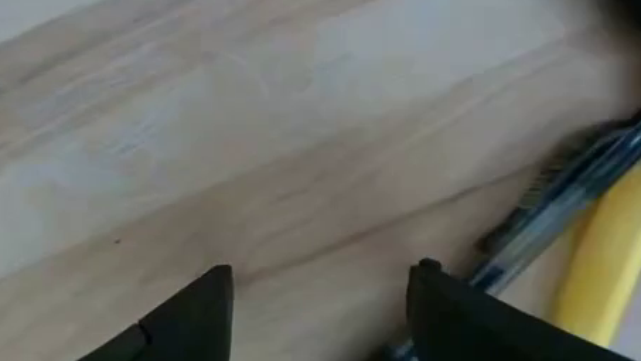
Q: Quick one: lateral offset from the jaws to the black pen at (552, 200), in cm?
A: right 6.1 cm
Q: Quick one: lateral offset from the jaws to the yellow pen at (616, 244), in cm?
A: right 7.9 cm
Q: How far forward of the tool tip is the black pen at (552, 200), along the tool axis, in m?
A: about 0.013 m
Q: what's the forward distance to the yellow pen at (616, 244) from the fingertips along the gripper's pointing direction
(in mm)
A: about 10 mm
